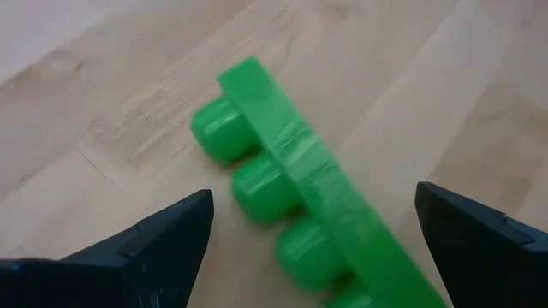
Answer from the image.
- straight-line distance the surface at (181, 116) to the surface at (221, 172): 3.0 cm
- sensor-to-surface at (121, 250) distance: 6.0 cm
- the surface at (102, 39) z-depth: 12.5 cm
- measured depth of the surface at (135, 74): 12.2 cm
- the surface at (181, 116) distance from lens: 11.9 cm
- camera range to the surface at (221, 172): 11.4 cm
